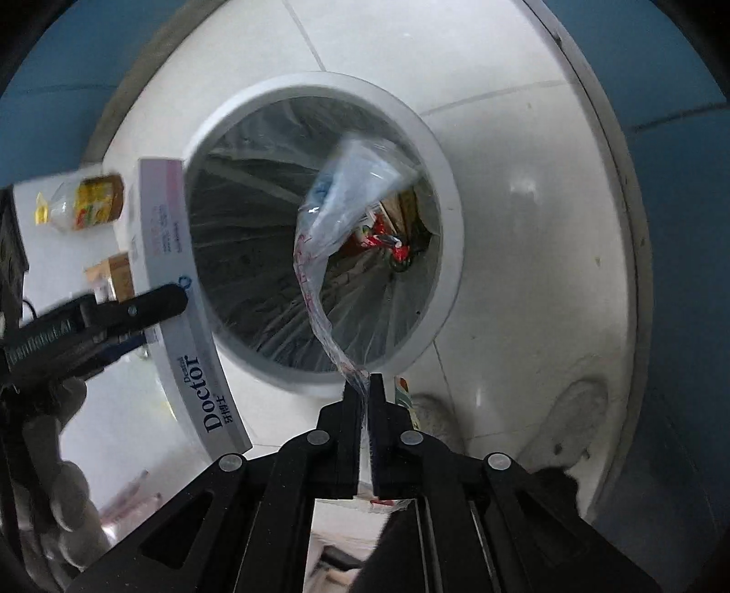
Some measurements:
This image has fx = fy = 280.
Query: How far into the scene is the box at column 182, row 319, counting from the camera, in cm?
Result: It's roughly 14.5 centimeters from the lens.
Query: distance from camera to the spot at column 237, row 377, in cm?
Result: 62.0 centimeters or so.
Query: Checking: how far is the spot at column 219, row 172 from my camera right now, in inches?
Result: The spot at column 219, row 172 sits about 7.7 inches away.
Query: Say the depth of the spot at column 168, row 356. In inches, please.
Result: Roughly 5.3 inches.
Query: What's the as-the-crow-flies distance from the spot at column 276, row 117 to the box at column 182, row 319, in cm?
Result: Somewhere around 15.6 centimeters.
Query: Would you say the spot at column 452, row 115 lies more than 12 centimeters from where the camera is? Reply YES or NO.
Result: YES
